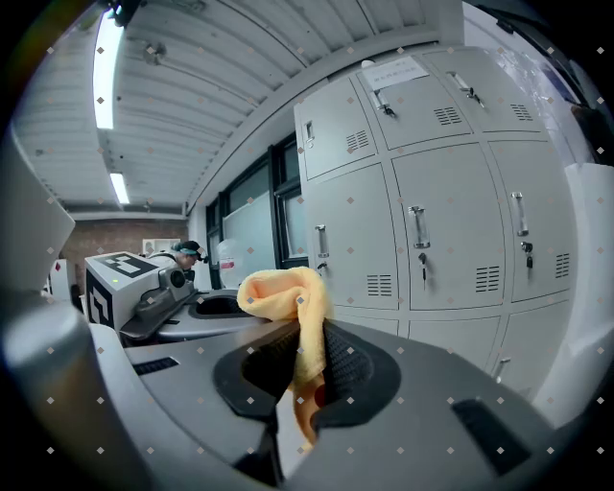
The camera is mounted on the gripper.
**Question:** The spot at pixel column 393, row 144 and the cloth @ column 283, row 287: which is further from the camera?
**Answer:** spot at pixel column 393, row 144

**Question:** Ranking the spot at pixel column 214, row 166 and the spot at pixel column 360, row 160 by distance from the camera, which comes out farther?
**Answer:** spot at pixel column 214, row 166

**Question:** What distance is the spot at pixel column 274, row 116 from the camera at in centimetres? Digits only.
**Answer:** 126.1

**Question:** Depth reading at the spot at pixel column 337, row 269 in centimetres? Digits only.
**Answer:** 46.6

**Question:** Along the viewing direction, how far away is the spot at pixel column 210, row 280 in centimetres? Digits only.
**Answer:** 330.9

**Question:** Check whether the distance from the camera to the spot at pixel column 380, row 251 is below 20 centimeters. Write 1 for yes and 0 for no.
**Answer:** 0

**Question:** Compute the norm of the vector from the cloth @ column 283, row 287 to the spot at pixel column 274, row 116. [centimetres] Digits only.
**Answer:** 188.8

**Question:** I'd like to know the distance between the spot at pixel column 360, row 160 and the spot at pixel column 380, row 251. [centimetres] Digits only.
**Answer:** 28.3

